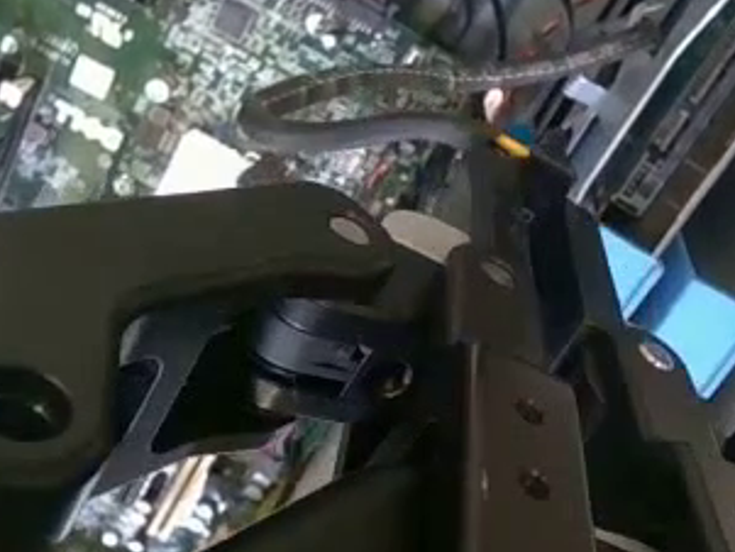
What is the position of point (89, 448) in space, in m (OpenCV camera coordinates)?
(-0.020, 0.012, 0.072)

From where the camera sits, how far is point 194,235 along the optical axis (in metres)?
0.099

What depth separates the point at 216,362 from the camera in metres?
0.108

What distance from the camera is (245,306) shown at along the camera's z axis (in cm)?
9.9

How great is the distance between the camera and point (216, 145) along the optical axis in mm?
364

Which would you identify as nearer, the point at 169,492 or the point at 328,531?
the point at 328,531

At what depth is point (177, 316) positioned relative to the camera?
93 millimetres

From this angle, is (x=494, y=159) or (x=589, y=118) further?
(x=589, y=118)

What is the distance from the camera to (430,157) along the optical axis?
0.357m

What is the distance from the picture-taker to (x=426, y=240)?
0.125 meters

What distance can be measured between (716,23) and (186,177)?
22.1cm

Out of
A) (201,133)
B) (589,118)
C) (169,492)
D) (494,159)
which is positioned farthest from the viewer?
(169,492)

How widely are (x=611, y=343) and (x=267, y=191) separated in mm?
47

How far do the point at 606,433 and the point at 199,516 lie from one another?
35.1 centimetres

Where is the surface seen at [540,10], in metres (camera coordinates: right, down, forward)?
(0.061, -0.093, 0.335)

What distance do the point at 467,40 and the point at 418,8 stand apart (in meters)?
0.020

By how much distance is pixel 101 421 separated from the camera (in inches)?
2.94

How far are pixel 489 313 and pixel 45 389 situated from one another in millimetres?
51

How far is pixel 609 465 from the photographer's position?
111 millimetres

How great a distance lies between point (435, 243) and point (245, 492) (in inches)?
12.87

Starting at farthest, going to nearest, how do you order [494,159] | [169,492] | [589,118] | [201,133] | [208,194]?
[169,492] > [201,133] > [589,118] > [494,159] > [208,194]

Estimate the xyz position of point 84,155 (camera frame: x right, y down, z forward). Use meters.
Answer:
(-0.106, -0.046, 0.379)
